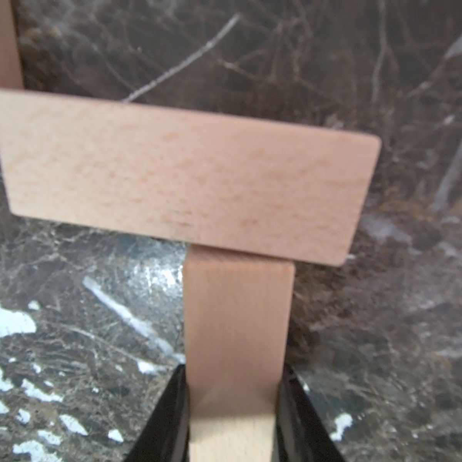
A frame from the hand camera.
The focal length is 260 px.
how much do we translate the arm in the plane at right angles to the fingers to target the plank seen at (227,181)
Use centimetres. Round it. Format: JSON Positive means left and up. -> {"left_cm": 0, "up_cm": 7}
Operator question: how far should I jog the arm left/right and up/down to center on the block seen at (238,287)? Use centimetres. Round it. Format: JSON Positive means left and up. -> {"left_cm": 0, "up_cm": 5}
